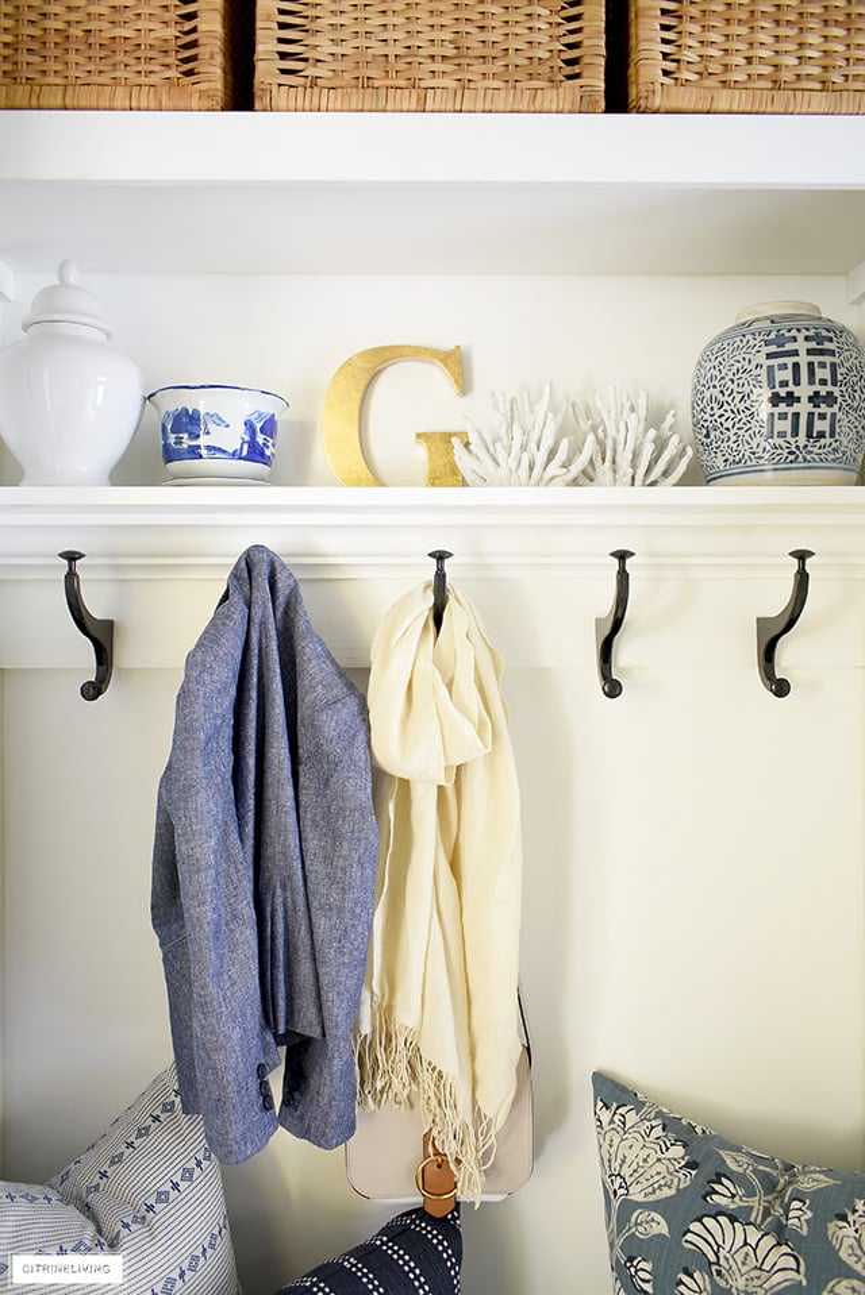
* **width of the blue and white porcelain bowl at pixel (218, 431) (meters):** 0.14
* **depth of the cream fringed scarf at pixel (443, 882) (meters):** 1.58
* **object length the blue chambray jacket at pixel (265, 870) (meters):** 0.66
